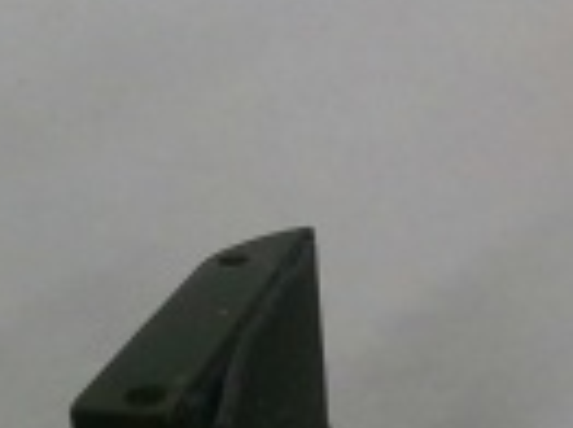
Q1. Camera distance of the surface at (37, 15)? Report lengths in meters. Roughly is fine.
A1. About 0.19 meters from the camera.

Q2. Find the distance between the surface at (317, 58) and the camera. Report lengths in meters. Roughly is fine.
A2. The depth is 0.19 meters.

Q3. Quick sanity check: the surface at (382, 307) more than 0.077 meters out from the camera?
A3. Yes

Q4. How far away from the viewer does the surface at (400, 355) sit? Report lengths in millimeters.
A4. It's roughly 161 millimeters from the lens.

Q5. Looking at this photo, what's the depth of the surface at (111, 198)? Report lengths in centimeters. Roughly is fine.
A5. Maybe 17 centimeters.

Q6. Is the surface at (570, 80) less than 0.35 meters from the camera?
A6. Yes

